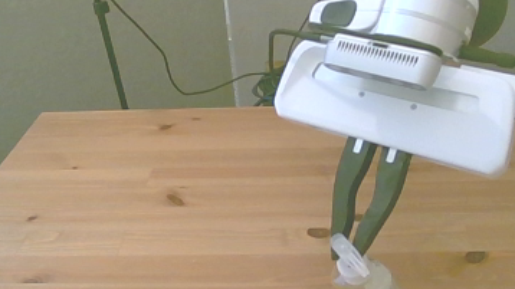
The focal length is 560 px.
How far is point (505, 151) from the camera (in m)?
0.41
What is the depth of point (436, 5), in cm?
42.9
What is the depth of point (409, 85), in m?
0.45
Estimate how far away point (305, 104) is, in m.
0.48
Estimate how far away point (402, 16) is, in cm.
43.3
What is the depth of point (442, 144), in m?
0.43
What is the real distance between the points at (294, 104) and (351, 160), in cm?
7.2
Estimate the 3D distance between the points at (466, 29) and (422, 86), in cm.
5.7
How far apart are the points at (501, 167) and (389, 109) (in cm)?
9.6
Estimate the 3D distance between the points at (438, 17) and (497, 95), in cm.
7.4
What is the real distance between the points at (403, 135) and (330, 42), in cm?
10.2
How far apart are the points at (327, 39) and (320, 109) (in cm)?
6.0
